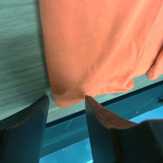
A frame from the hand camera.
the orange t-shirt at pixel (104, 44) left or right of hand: Right
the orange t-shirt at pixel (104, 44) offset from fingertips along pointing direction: 2 centimeters
